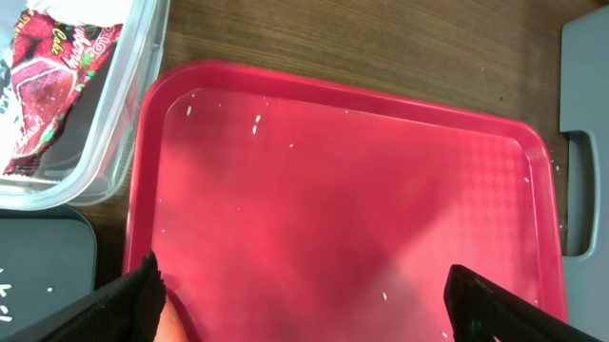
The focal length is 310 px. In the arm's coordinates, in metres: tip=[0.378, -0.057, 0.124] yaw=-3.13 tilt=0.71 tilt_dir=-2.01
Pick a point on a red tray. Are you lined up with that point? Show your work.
Red tray: pixel (322, 188)
Going straight down, the gripper lands at: (235, 249)
Gap right in the image: about 0.067 m
Gap up in the image: about 0.047 m
Image right, in the arm's axes = (cos(yaw), sin(yaw)) = (cos(-3.13), sin(-3.13)) = (-1.000, -0.012)
Image up, in the arm's axes = (-sin(yaw), cos(yaw)) = (0.012, -1.000)
Move = gap right * image right + gap up * image up = 0.067 * (-1.000, -0.012) + 0.047 * (0.012, -1.000) = (-0.066, -0.048) m
Target = tip + move = (0.378, -0.057) + (-0.066, -0.048) = (0.312, -0.105) m
Length of the move = sqrt((-0.066)^2 + (-0.048)^2) = 0.082 m
Lined up (within 0.02 m)? 0.082 >= 0.02, so no
